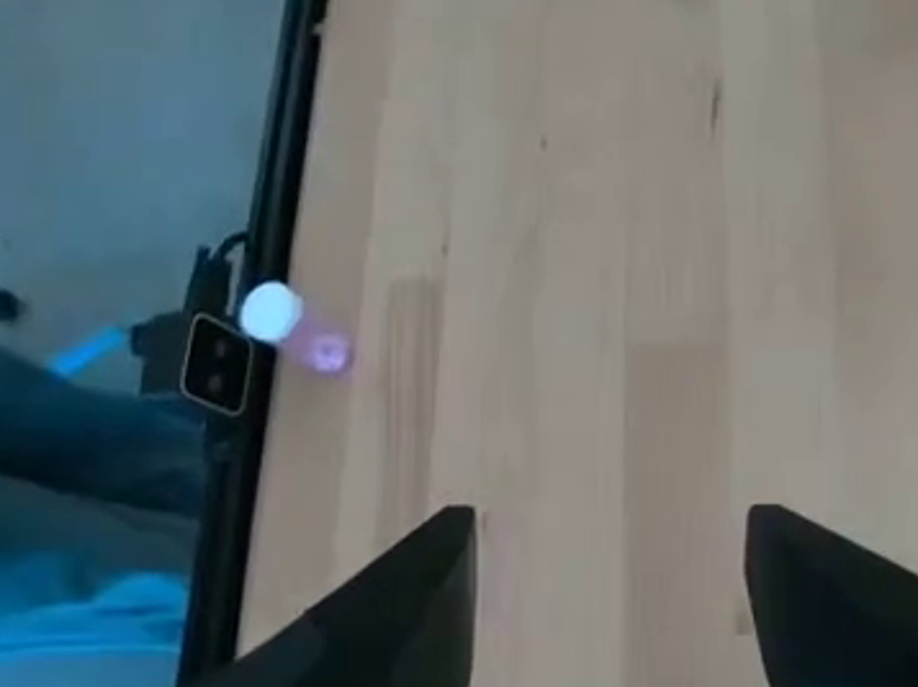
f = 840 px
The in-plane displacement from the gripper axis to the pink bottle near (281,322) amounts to 13 centimeters left and 5 centimeters down.
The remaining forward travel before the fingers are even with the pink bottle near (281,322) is 27 centimeters.
